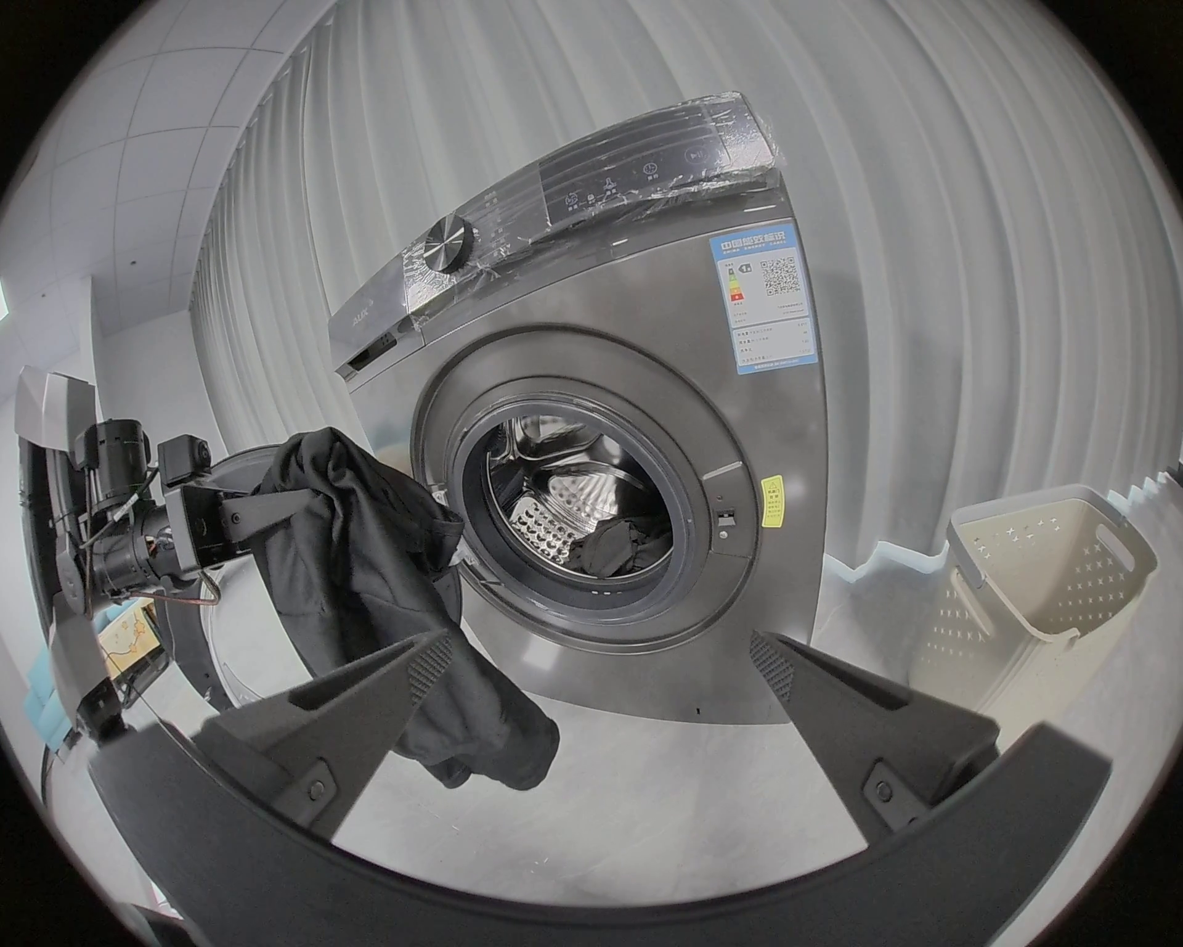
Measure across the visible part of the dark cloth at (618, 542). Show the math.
Physical span ≈ 8.8 cm
Edges: (614, 518), (624, 574)
Span in pixels = √((624 - 614)² + (574 - 518)²) = 57 px
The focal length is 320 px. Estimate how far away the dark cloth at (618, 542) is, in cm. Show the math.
Depth = focal length × physical span / span in pixels = 320 × 8.8 / 57 = 49.4 cm
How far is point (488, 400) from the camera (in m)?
0.34
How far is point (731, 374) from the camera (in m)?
0.24
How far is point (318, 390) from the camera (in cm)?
105.4
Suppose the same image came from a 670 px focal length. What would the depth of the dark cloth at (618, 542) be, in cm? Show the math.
Depth = focal length × physical span / span in pixels = 670 × 8.8 / 57 = 103.4 cm
